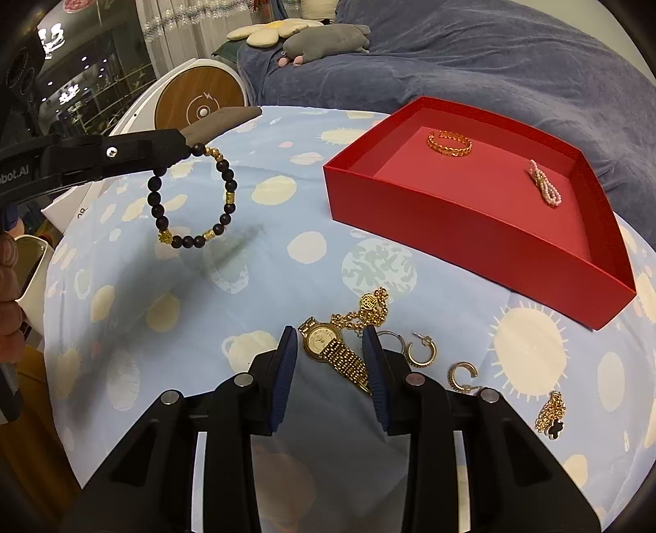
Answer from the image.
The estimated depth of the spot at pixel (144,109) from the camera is 0.639 metres.
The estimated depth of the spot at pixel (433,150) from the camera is 0.257 metres.
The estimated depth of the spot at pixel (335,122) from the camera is 0.337 metres.
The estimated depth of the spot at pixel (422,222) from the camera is 0.148 metres.
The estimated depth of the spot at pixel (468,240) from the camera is 0.136 metres.
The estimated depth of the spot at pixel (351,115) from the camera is 0.345 metres.
